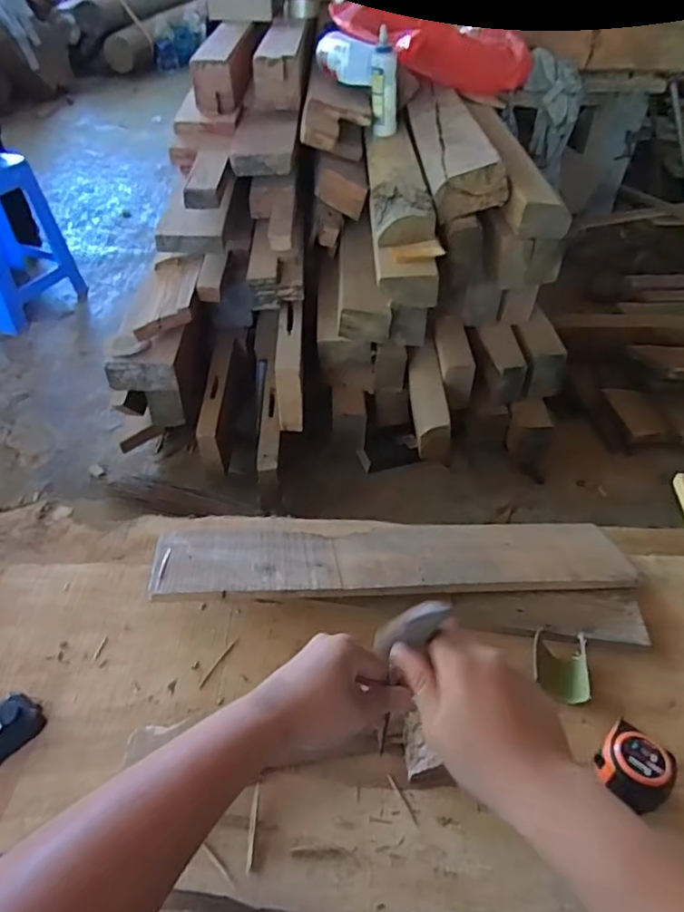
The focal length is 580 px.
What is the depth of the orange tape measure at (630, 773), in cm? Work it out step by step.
Edge pixels: (601, 745), (670, 794)
Actual span ≈ 8.3 cm
Apparent span = √((670 − 601)² + (794 − 745)²) = 85 px
Distance = focal length × actual span ÷ apparent span = 580 × 8.3 ÷ 85 = 56.6 cm
